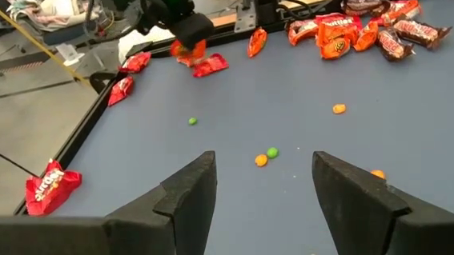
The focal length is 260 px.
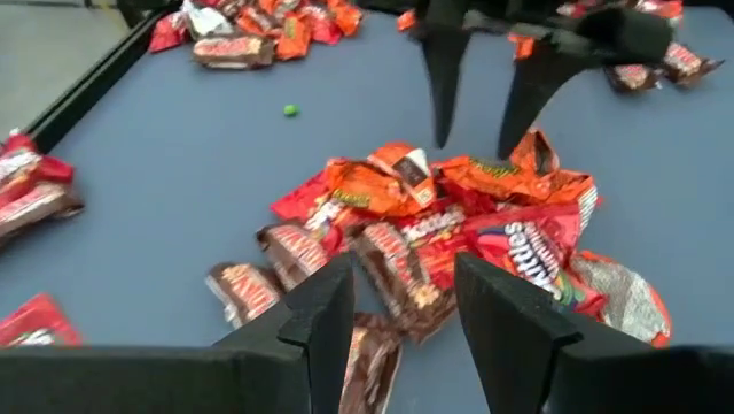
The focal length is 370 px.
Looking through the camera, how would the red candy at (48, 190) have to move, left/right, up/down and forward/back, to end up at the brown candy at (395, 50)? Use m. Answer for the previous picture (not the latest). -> 0.515 meters to the right; 0.209 meters up; 0.028 meters forward
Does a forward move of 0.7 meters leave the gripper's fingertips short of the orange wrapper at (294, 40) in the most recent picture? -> nope
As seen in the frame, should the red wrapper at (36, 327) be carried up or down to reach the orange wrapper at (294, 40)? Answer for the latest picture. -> up
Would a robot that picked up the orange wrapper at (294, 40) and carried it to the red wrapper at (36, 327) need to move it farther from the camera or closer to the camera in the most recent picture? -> closer
